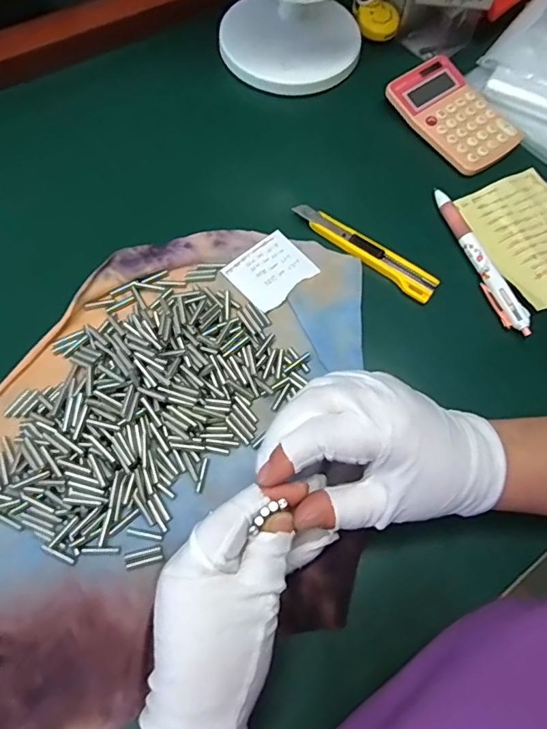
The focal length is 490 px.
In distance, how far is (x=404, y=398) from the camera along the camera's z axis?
25.9 centimetres

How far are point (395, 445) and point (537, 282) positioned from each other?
0.781ft

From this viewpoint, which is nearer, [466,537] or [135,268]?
[466,537]

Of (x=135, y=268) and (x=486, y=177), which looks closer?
(x=135, y=268)

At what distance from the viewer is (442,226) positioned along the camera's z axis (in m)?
0.414

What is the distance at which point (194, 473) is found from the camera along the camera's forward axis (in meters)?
0.322

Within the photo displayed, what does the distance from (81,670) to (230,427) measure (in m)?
0.164

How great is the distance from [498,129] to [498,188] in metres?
0.058

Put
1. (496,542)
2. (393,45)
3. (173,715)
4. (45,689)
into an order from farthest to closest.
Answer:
1. (393,45)
2. (496,542)
3. (45,689)
4. (173,715)

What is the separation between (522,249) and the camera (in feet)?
1.348

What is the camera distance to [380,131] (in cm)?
47.5

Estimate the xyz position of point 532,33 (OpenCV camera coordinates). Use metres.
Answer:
(0.242, -0.310, 0.459)

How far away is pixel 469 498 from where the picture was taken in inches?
10.69

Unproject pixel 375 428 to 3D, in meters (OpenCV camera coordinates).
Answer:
(0.051, 0.032, 0.245)

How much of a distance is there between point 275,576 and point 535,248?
0.340 m

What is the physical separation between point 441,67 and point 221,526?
463 millimetres

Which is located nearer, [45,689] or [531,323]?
[45,689]

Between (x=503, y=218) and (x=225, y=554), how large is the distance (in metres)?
0.356

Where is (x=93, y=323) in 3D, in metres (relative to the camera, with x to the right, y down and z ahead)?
(-0.132, -0.030, 0.362)

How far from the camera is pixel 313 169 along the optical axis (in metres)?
0.540

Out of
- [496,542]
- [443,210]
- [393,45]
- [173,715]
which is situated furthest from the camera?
[393,45]

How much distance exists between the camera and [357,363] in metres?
0.356

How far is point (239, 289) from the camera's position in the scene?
14.84 inches
